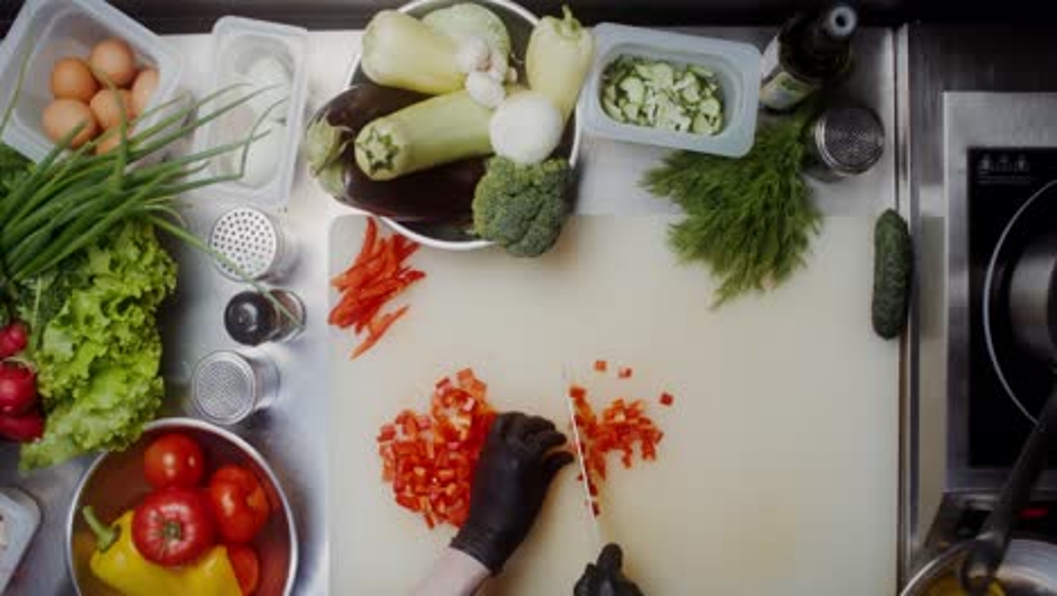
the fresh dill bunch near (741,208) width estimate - 0.18 meters
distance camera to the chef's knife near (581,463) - 1.64 meters
